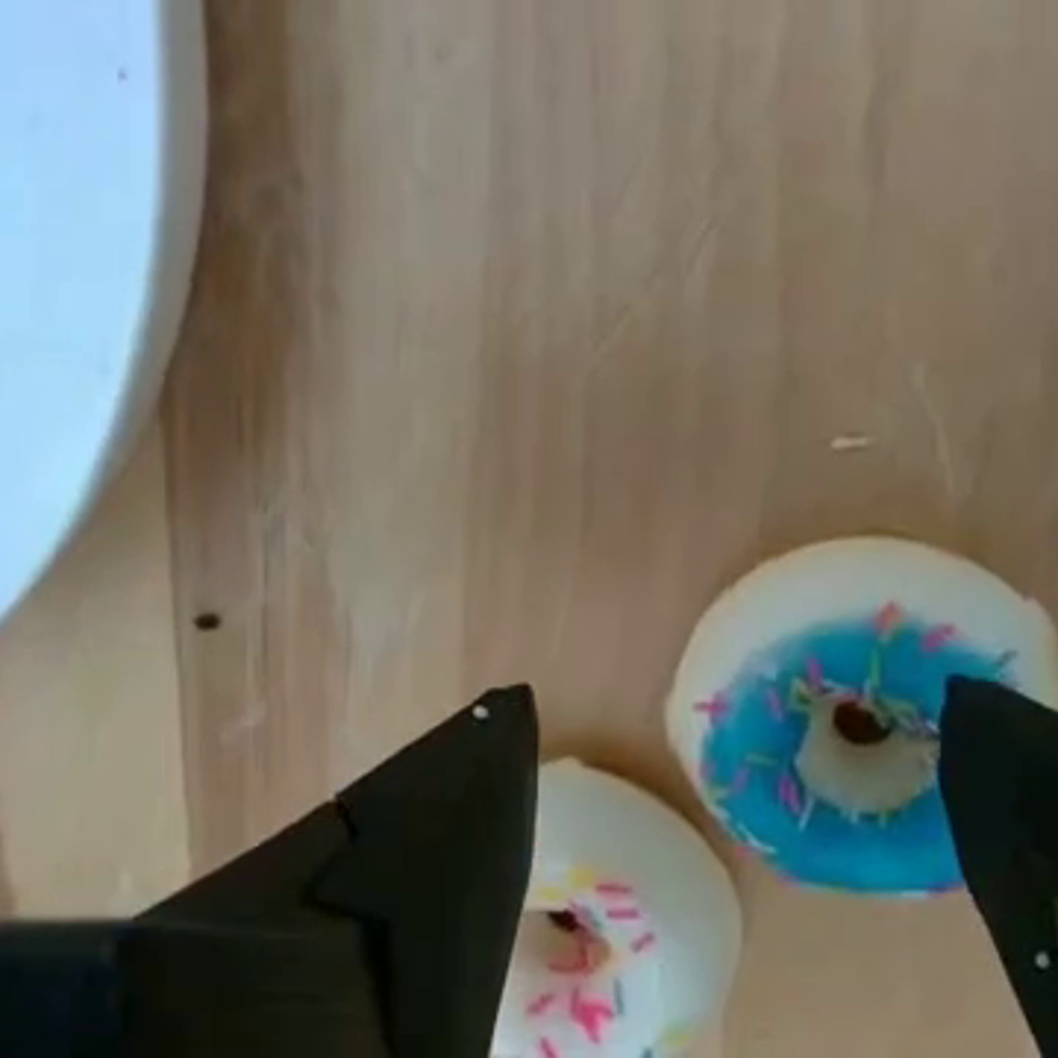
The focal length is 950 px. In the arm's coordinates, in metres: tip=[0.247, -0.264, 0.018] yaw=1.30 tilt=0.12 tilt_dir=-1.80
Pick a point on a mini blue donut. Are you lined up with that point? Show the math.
Mini blue donut: at (806, 706)
Spot straight below the gripper: (736, 631)
Gap right in the image ≈ 0.010 m
Gap up in the image ≈ -0.009 m
Image right, in the arm's axes = (cos(yaw), sin(yaw)) = (cos(1.30), sin(1.30)) = (0.267, 0.964)
Image up, in the arm's axes = (-sin(yaw), cos(yaw)) = (-0.964, 0.267)
Move = gap right * image right + gap up * image up = 0.010 * (0.267, 0.964) + (-0.009) * (-0.964, 0.267) = (0.011, 0.007) m
New position = tip + move = (0.247, -0.264) + (0.011, 0.007) = (0.258, -0.257) m
Distance to move = sqrt(0.011^2 + 0.007^2) = 0.013 m
Lined up (within 0.02 m)? 0.013 < 0.02, so yes
